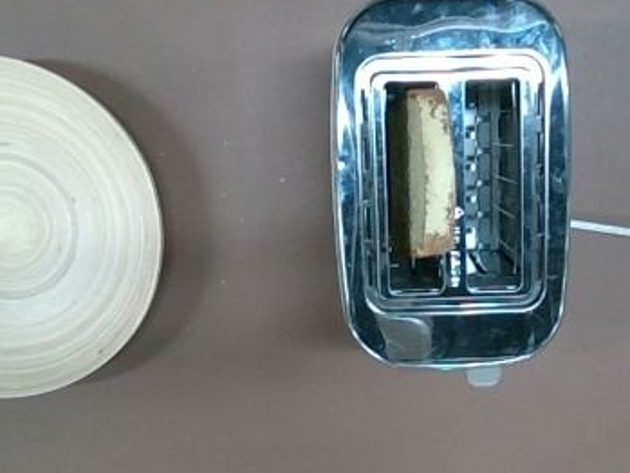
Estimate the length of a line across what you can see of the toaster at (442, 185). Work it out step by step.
Real span ≈ 15.3 cm
Edges: (334, 185), (567, 185)
Span in pixels = 567 - 334 = 233 px
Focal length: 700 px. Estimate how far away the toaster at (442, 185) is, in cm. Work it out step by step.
Depth = focal length · real span / span in pixels = 700 · 15.3 / 233 = 46.0 cm
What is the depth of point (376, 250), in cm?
46.5
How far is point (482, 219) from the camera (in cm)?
54.8
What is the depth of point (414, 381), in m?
0.663
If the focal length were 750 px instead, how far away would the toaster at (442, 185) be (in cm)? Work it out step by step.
Depth = focal length · real span / span in pixels = 750 · 15.3 / 233 = 49.2 cm
